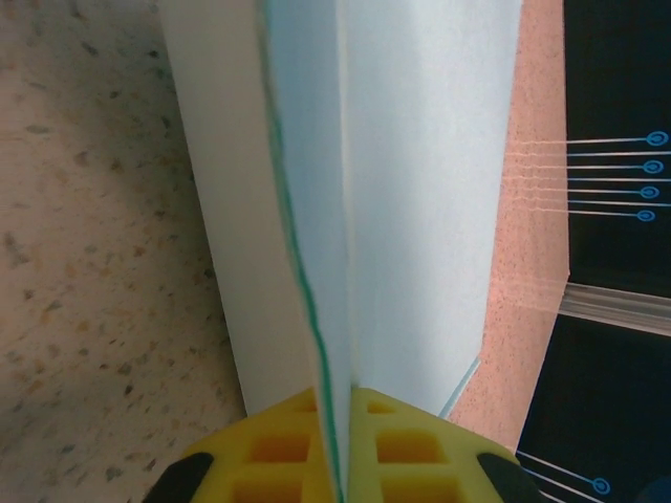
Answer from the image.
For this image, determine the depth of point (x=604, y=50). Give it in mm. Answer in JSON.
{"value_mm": 390}
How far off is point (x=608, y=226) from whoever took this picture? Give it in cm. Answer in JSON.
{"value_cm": 53.4}
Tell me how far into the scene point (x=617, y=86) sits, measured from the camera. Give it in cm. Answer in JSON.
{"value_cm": 40.8}
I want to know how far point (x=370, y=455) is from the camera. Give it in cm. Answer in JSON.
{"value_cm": 6.3}
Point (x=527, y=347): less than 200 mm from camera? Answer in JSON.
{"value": false}
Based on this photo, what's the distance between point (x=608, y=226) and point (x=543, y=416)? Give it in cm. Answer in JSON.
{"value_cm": 27.1}
